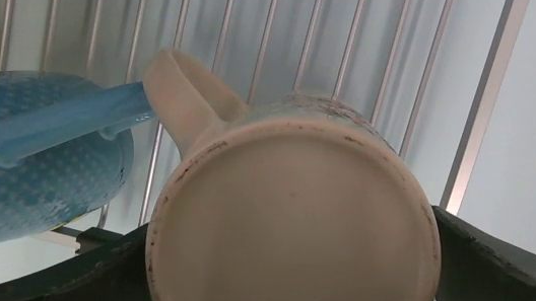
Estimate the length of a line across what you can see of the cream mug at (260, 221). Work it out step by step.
Actual size ~ 7.1 cm
Opposite edges: (149, 223), (434, 220)
Apparent size = sqrt((434 - 149)**2 + (223 - 220)**2) = 285 px
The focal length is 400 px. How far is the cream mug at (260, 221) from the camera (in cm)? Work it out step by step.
Distance = focal length * actual size / apparent size = 400 * 7.1 / 285 = 10.0 cm
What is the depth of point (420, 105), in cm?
27.2
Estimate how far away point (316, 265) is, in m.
0.105
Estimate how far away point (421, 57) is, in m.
0.265
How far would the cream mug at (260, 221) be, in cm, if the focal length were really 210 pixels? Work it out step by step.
Distance = focal length * actual size / apparent size = 210 * 7.1 / 285 = 5.2 cm
